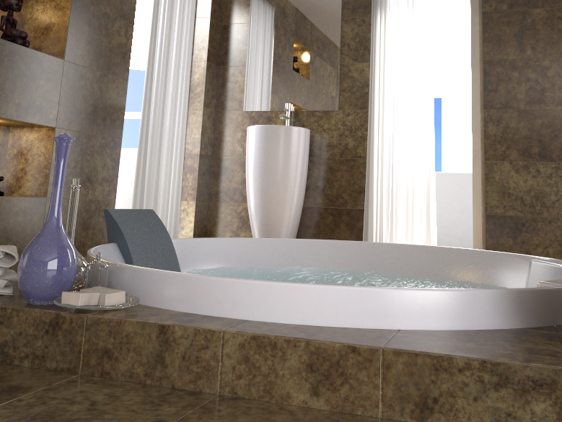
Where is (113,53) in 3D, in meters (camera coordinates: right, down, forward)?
(-1.00, -0.93, 3.66)

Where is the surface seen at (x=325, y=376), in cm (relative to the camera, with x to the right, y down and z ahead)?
(9, 31, 131)

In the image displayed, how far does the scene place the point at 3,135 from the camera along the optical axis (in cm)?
334

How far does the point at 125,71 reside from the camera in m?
3.78

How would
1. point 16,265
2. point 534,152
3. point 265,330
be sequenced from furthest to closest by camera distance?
point 534,152
point 16,265
point 265,330

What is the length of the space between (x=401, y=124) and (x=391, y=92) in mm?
243

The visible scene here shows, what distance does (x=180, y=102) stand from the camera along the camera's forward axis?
435 centimetres

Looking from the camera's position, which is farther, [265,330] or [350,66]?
[350,66]

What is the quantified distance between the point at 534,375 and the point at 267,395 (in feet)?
1.68

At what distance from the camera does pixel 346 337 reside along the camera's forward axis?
52.9 inches

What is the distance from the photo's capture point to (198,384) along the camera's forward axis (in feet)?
4.60

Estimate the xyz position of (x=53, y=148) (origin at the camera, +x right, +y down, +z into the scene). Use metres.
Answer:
(-1.17, -0.33, 3.28)

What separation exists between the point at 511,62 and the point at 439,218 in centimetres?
292

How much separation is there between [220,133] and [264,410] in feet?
12.4

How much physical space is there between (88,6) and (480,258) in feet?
8.02

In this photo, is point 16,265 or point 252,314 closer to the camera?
point 252,314

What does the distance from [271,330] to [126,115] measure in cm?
380

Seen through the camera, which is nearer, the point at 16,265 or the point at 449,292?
the point at 449,292

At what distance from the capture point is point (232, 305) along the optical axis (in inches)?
59.6

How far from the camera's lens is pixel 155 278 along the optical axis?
1.63 meters

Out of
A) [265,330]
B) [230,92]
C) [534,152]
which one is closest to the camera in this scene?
[265,330]

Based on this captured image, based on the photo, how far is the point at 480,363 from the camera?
3.95 feet

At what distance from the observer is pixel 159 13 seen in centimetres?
400
